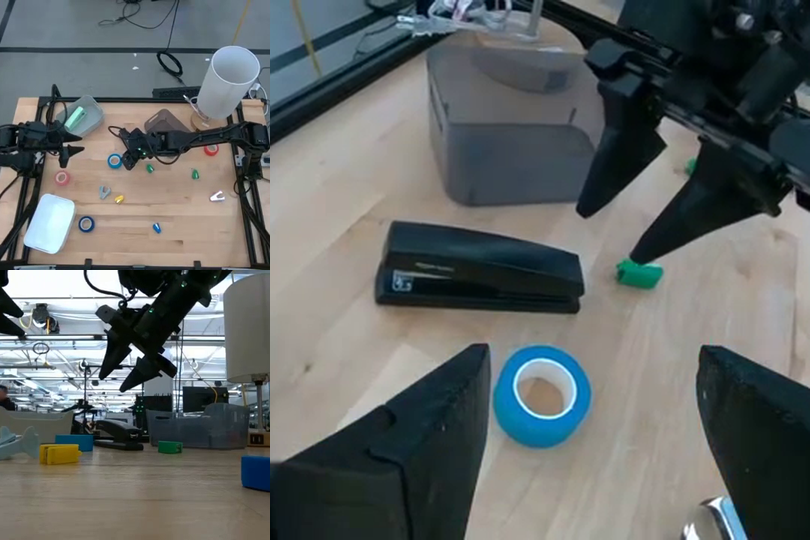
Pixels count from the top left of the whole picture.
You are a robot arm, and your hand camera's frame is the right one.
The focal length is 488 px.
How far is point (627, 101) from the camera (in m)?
0.283
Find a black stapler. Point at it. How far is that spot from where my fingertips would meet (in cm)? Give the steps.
Where the fingertips would meet: at (590, 360), depth ~ 11.0 cm
Black stapler: at (481, 281), depth ~ 34.9 cm
Forward = object depth - fingertip depth = 34.9 - 11.0 = 23.9 cm
Right of the fingertips ~ -5.5 cm
Down from the fingertips ~ -1.5 cm
Total distance = sqrt(forward**2 + right**2 + down**2) = sqrt(23.9**2 + (-5.5)**2 + (-1.5)**2) = 24.6 cm
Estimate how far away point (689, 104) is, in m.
0.264
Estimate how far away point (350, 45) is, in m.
2.246
